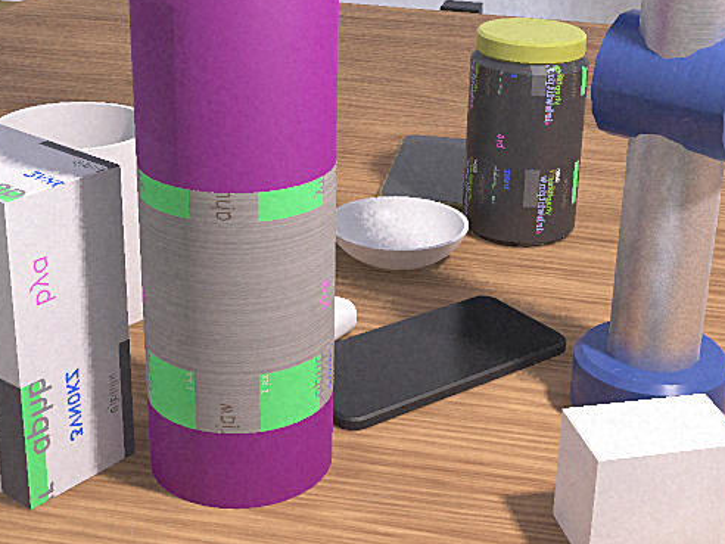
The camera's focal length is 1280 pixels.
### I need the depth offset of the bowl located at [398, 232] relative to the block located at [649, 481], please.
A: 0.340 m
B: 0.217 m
A

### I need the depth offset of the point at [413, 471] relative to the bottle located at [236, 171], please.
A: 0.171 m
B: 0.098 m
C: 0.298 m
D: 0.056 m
B

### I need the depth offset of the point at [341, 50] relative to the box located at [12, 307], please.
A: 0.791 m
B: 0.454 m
A

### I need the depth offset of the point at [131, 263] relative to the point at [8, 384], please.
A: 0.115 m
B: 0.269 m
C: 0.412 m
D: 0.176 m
D

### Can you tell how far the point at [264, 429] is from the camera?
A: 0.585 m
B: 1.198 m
A

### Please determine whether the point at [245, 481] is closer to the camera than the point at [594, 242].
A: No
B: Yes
B

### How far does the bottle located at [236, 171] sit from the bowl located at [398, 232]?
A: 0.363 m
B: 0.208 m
A

